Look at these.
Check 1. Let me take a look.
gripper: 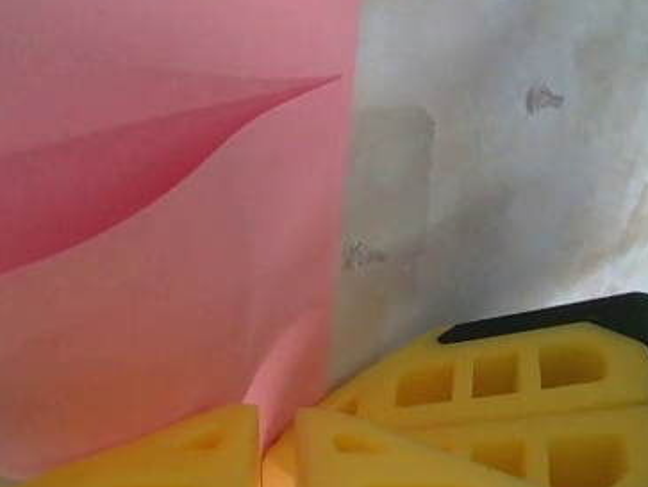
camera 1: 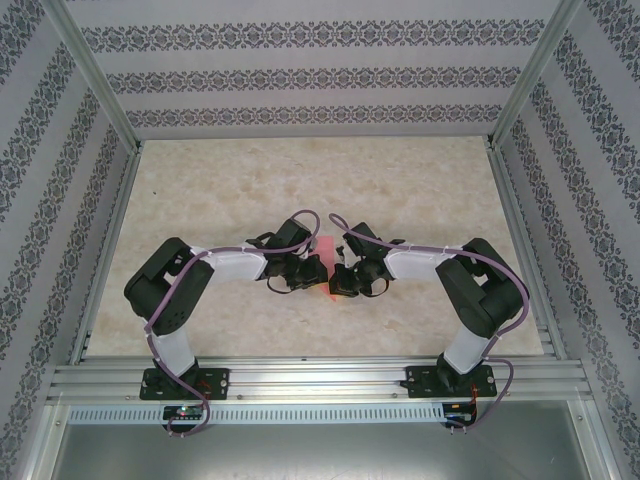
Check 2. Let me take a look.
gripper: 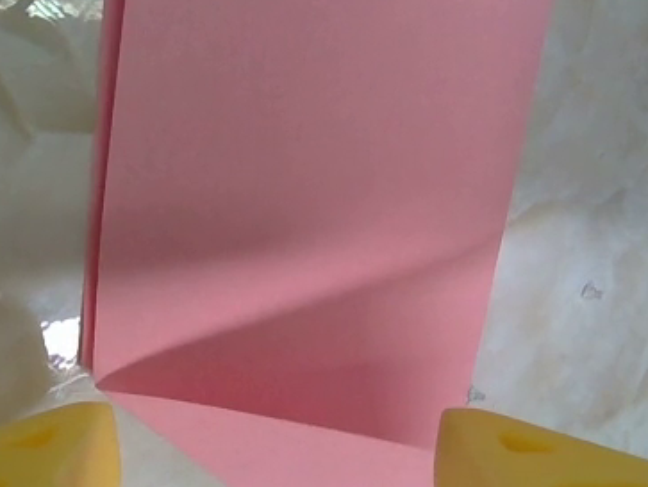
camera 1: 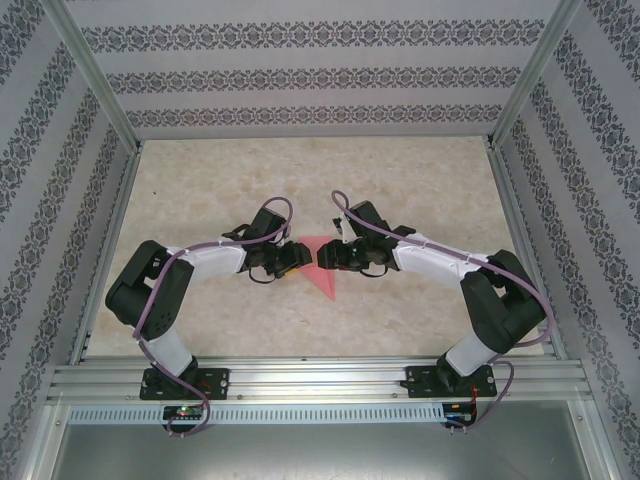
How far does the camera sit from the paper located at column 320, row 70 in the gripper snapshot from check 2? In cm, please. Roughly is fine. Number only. 11
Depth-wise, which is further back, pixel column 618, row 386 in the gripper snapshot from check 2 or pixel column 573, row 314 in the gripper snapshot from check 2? pixel column 618, row 386 in the gripper snapshot from check 2
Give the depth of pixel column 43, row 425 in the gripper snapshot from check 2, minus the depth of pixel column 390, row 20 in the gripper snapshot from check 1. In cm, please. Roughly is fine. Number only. -2
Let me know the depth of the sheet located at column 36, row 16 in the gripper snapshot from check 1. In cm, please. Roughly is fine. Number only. 7
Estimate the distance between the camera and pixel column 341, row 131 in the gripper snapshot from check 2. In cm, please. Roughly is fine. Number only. 12
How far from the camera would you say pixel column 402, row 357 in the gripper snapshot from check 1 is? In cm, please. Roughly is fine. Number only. 12
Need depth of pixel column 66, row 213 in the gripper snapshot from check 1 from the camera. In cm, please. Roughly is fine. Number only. 8
